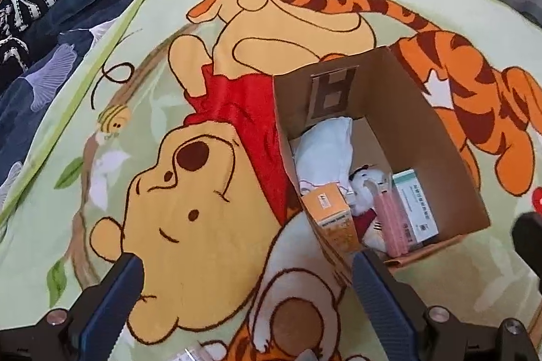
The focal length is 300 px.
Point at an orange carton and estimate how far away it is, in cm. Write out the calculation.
Position in the image: (333, 217)
Edges: (319, 232), (351, 213)
Size in the image = √((351 − 319)² + (232 − 213)²) = 37 px
True size ≈ 4.0 cm
Depth = focal length × true size ÷ size in the image = 300 × 4.0 ÷ 37 = 32.4 cm
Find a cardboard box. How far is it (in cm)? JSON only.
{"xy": [415, 121], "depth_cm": 29.7}
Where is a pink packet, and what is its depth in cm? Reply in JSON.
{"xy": [394, 222], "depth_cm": 33.1}
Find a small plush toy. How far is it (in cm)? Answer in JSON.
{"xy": [365, 188], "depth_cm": 35.8}
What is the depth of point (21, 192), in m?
0.490
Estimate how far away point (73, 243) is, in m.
0.433
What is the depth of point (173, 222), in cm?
41.9
